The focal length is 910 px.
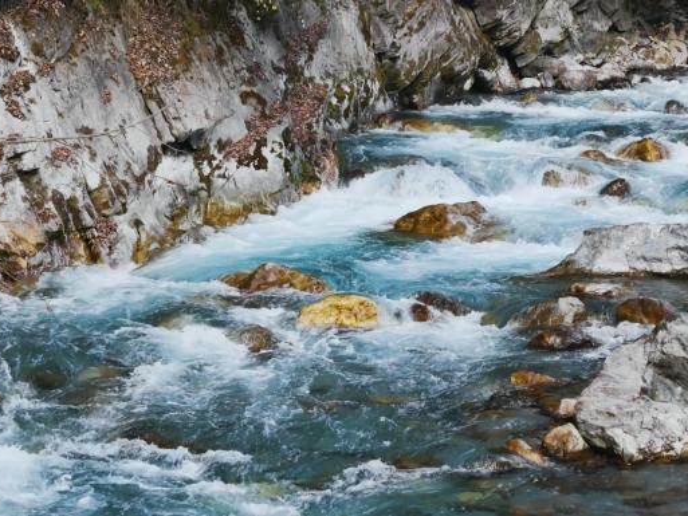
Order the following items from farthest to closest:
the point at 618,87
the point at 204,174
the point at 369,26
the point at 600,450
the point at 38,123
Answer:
the point at 618,87, the point at 369,26, the point at 204,174, the point at 38,123, the point at 600,450

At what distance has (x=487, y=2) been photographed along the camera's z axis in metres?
27.0

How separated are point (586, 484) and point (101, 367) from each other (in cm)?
520

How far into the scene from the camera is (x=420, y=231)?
14647mm

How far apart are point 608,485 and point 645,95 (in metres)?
20.0

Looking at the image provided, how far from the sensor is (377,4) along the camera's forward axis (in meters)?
22.1

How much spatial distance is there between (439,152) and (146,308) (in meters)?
8.96

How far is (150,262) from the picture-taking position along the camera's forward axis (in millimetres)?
13194

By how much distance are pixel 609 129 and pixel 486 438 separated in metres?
13.7

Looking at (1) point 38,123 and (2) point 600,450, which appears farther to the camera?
(1) point 38,123

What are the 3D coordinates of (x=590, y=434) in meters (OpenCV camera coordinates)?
(1.96, 1.41, 7.17)

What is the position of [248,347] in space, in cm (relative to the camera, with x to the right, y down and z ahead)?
(-104, 98, 998)

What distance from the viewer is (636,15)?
3409 cm

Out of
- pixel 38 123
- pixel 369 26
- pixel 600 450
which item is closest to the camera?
pixel 600 450

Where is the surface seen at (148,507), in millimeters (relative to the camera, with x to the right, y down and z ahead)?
(-1467, 1871, 6869)

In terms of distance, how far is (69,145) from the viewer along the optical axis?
41.5 feet

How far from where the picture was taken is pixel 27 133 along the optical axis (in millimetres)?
12272

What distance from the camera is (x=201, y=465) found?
7524mm

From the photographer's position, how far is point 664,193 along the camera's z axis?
1565 centimetres

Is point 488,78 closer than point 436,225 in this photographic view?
No

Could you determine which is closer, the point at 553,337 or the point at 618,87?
the point at 553,337

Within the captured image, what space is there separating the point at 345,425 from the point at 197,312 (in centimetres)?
345

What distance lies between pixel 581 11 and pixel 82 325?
25.7 meters
